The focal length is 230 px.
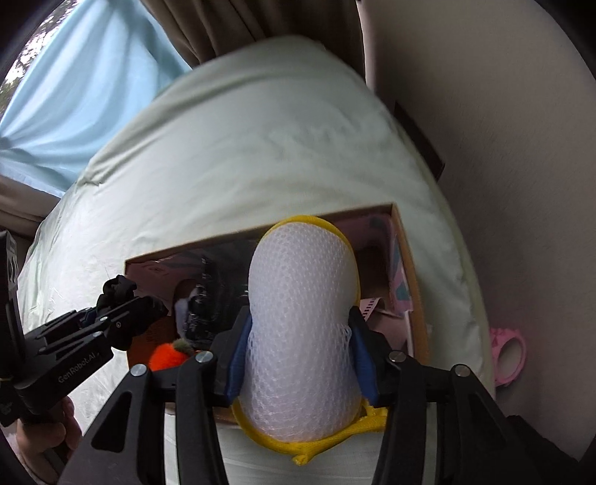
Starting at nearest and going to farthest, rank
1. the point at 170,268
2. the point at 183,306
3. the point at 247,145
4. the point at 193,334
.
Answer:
the point at 193,334 < the point at 183,306 < the point at 170,268 < the point at 247,145

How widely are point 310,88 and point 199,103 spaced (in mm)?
249

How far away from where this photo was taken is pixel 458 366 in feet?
0.201

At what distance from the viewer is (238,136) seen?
1.080ft

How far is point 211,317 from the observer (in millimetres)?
170

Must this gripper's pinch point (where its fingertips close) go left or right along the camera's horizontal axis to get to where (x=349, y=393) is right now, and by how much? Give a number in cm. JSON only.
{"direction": "right", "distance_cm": 1.9}

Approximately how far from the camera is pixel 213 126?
1.157 feet

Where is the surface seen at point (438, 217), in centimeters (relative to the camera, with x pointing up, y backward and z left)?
(4.3, -22.0, -15.9)

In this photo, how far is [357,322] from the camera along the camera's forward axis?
9.4cm

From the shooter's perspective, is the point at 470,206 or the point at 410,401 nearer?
the point at 410,401

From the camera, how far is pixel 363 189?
0.251 metres

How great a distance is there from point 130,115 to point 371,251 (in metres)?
1.013

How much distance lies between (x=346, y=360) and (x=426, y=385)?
34mm

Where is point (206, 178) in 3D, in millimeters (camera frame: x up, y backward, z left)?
(122, -326, 144)

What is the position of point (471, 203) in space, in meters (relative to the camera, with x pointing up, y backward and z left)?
(0.103, -0.348, -0.342)

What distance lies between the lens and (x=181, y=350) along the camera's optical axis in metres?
0.196

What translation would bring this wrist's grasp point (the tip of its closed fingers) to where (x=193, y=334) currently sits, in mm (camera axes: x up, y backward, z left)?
(-29, -39, 88)

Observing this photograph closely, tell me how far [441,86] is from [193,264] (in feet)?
1.616

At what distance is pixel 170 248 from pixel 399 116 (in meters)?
0.621

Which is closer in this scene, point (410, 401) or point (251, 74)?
point (410, 401)

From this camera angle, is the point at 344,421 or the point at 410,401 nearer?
the point at 410,401

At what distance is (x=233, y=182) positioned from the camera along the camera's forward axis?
307 millimetres

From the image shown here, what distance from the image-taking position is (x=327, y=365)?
7.8 cm

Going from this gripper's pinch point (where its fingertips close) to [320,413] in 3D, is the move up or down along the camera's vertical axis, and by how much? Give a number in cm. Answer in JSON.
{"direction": "down", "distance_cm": 2.2}

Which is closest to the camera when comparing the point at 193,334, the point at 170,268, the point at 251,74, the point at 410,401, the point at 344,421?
the point at 410,401

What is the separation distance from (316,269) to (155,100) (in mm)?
612

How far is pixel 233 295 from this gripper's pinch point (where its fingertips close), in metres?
0.073
